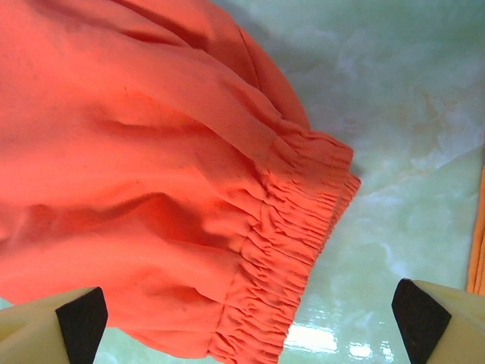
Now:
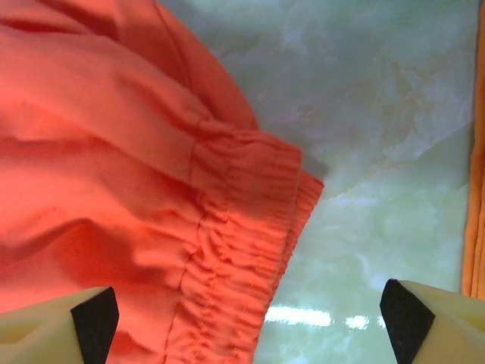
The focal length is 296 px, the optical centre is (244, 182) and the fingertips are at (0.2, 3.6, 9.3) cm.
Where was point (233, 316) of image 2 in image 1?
[283, 278]
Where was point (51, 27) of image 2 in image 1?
[163, 40]
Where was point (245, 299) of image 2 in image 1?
[294, 264]
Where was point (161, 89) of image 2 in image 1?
[251, 93]
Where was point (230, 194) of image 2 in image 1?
[292, 179]
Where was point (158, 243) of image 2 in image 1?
[226, 215]
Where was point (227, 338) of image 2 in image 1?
[277, 295]
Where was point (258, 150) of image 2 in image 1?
[322, 144]
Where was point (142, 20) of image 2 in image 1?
[228, 39]
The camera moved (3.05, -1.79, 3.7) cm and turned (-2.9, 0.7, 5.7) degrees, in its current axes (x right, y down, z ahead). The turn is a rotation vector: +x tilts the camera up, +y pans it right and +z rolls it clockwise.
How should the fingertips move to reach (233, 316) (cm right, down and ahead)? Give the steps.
Match in image 1: (283, 278)
Lens distortion: small
Without the rotation = (283, 278) rotated by (2.9, -0.7, -5.7) degrees = (287, 258)
Disparity in y = 258 - 316 = -58 px
Pixels from centre = 258 - 182 = 76 px
Depth = (focal length * move down - pixels from centre * move ahead) / disparity = (296 * (-1.79) - 76 * 3.7) / (-58) = (-529.84 - 281.2) / (-58) = -811.04 / (-58) = 14.0 cm
Right of the camera = (x - centre x) * depth / focal length = (233 - 244) * 14.0 / 296 = -0.5 cm
Down from the camera = (y - centre y) * depth / focal length = (316 - 182) * 14.0 / 296 = 6.3 cm
From the fingertips = (right, down, depth) - fingertips = (-0.5, 6.3, 14.0) - (0.2, 3.6, 9.3) = (-0.7, 2.7, 4.7) cm
Would closing now pinch that exact spot? no
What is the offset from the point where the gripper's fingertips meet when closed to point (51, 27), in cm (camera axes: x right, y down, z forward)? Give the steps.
Match in image 1: (163, 40)
Lens distortion: small
Without the rotation = (163, 40) rotated by (2.9, -0.7, -5.7) degrees = (142, 30)
Disparity in x = 142 - 51 = 91 px
Pixels from centre = 142 - 244 = -102 px
Depth = (focal length * move right - pixels from centre * move ahead) / disparity = (296 * 3.05 - (-102) * 3.7) / 91 = (902.8 - (-377.4)) / 91 = 1280.2 / 91 = 14.1 cm
Right of the camera: about -9.3 cm
Down from the camera: about -7.5 cm
From the fingertips = (right, down, depth) - fingertips = (-9.3, -7.5, 14.1) - (0.2, 3.6, 9.3) = (-9.5, -11.1, 4.8) cm
Would closing now pinch that exact spot? no
